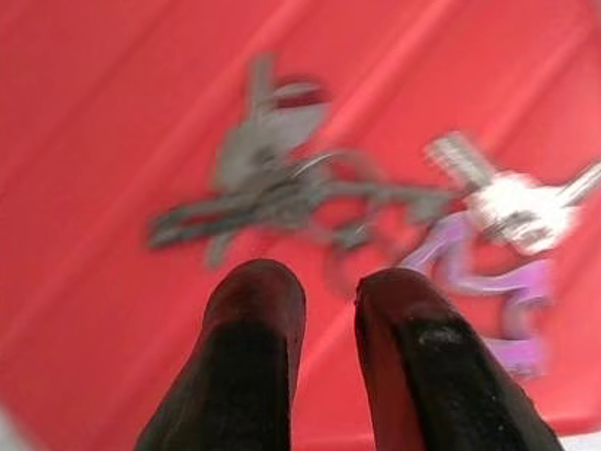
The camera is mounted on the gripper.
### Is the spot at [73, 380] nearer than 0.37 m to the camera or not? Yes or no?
yes

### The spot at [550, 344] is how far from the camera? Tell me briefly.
I'd estimate 0.197 m.

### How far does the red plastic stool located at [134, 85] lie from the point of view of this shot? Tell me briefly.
0.234 m.

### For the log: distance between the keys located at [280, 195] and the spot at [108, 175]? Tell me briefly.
They're about 0.068 m apart.

